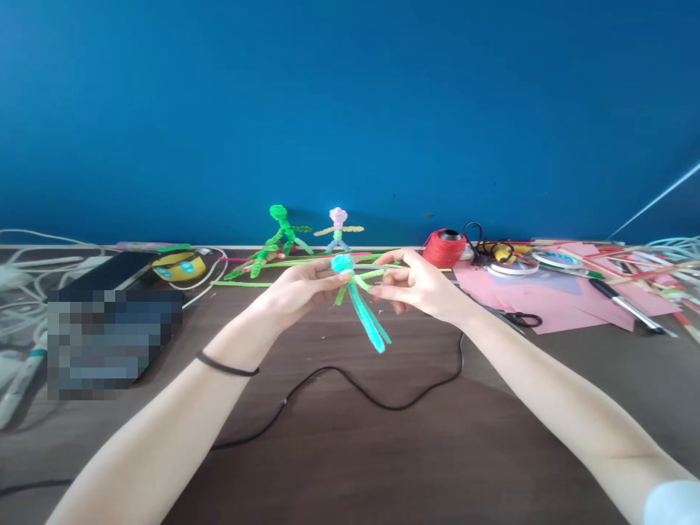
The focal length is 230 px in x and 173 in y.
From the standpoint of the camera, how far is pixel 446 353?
30.9cm

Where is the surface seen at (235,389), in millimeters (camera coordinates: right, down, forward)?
(-100, 150, 215)

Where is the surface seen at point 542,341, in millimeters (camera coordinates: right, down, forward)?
(298, 163, 332)

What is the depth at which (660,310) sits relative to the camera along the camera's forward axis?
1.164ft

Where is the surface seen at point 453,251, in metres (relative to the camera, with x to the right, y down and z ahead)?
(0.193, -0.026, 0.416)

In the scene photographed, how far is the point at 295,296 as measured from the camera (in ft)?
0.743

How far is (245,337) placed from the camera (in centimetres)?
21.2

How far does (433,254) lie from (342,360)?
0.955 ft

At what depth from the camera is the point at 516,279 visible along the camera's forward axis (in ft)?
1.397

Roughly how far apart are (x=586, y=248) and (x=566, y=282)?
16.3cm

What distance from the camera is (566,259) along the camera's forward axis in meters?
0.467

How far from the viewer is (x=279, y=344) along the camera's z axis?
0.316 metres

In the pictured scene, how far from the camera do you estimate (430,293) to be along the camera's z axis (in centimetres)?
22.0

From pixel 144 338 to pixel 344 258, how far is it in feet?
1.011

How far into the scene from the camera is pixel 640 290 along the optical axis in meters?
0.387
